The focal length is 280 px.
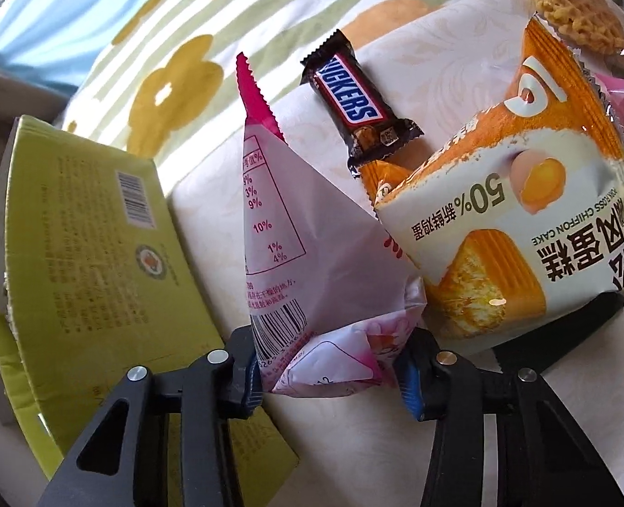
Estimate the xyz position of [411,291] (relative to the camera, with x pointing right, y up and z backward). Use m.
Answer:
(0.029, -0.012, -0.080)

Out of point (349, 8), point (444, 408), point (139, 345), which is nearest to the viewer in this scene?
point (444, 408)

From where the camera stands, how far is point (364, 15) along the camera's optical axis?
283 mm

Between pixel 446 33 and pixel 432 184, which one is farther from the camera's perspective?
pixel 446 33

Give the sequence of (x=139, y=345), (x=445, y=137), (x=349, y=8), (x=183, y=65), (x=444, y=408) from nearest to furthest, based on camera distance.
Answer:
(x=444, y=408)
(x=139, y=345)
(x=445, y=137)
(x=349, y=8)
(x=183, y=65)

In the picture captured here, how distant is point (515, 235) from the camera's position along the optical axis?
0.064 metres

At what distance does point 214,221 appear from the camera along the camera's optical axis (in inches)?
6.60

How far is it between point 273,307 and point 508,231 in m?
0.070

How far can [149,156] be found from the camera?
1.468 feet

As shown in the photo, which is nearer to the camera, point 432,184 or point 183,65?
point 432,184

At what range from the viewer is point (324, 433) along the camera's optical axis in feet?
0.487

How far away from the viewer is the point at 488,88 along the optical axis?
0.364ft

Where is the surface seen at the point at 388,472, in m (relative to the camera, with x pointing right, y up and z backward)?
(0.045, -0.141, -0.135)

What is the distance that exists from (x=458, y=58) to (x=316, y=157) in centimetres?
10.4

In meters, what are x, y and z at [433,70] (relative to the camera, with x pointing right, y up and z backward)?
(0.066, 0.101, -0.121)

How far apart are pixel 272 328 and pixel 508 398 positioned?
0.073 m

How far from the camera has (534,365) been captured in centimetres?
10.3

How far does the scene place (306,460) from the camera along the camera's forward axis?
0.151 metres

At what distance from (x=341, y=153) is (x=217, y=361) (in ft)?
0.374

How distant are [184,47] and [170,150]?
0.875ft

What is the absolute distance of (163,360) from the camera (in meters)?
0.103

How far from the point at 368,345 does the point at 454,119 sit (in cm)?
11.8

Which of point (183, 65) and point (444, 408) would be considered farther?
point (183, 65)
